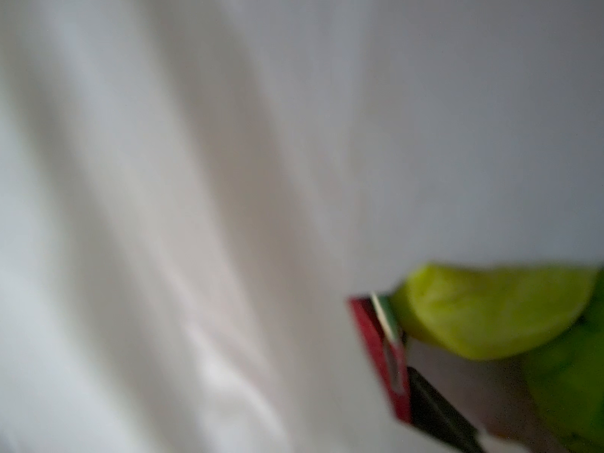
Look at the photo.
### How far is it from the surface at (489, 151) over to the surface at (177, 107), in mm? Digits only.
194

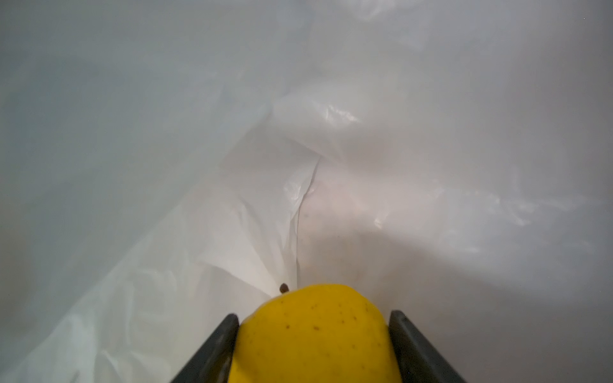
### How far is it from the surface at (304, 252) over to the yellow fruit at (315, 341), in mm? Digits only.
86

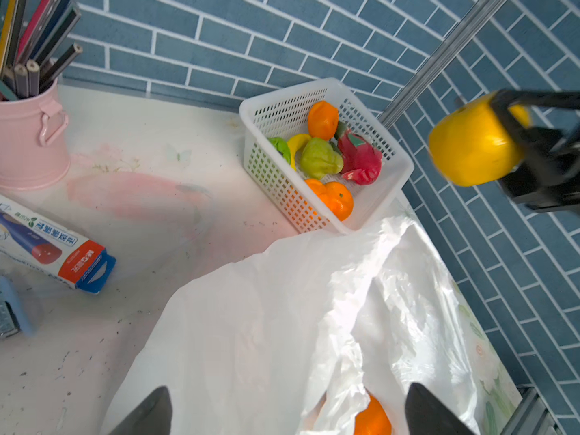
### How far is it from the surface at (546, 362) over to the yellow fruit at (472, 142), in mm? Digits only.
648

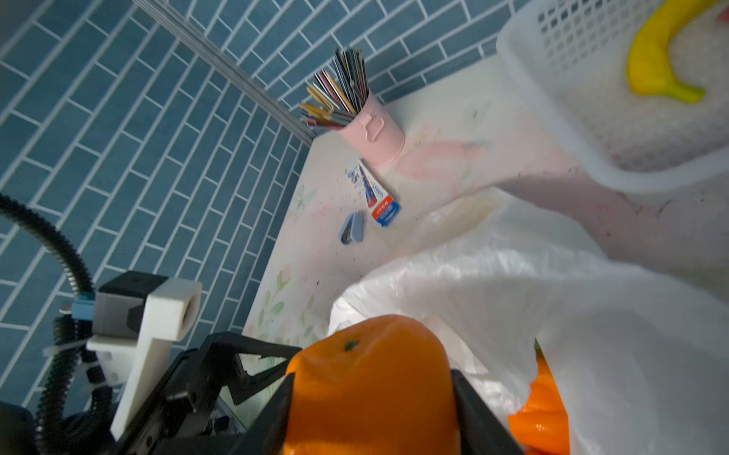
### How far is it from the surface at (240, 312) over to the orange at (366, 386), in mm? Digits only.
743

